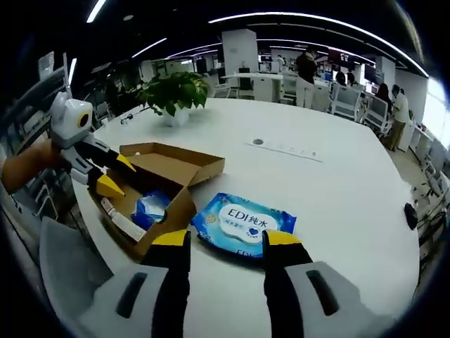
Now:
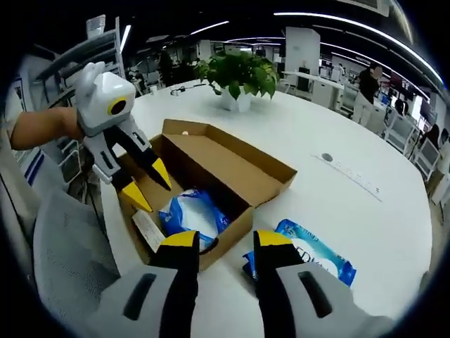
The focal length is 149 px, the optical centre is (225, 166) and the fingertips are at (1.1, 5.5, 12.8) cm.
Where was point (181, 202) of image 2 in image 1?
[143, 201]
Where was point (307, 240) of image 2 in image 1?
[240, 203]
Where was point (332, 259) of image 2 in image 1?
[267, 213]
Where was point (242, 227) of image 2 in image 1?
[183, 202]
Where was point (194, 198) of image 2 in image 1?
[151, 196]
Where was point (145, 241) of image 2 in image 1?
[125, 233]
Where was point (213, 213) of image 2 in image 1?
[164, 202]
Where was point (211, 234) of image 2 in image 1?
[162, 213]
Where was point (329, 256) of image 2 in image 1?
[263, 211]
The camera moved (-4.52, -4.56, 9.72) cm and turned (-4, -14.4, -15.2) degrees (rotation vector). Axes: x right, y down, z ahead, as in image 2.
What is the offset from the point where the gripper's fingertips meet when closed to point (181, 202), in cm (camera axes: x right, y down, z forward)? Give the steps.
Match in image 1: (143, 201)
Lens distortion: large, but it has little effect on this depth
With the camera's turn undone = (143, 201) rotated by (4, 14.4, 15.2) degrees = (183, 172)
Parallax in y = 172 - 202 = -30 px
Pixels from centre = 172 - 166 = 6 px
Depth = (focal length * move down - pixels from centre * move ahead) / parallax = (149 * (-4.56) - 6 * 9.72) / (-30) = (-679.44 - 58.32) / (-30) = -737.76 / (-30) = 24.6 cm
Right of the camera: about -7.8 cm
Down from the camera: about 6.3 cm
Offset = (right, down, depth) - fingertips = (-7.8, 6.3, 24.6) - (1.1, 5.5, 12.8) = (-8.9, 0.8, 11.8) cm
Between the fingers? no
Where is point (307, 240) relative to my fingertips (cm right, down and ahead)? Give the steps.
Match in image 1: (240, 203)
Lens distortion: too large to triangulate
Depth by eye: about 18.4 cm
Right of the camera: about 12.7 cm
Down from the camera: about 11.5 cm
Offset = (right, down, depth) - fingertips = (12.7, 11.5, 18.4) - (1.1, 5.5, 12.8) = (11.6, 6.0, 5.6) cm
Between the fingers? no
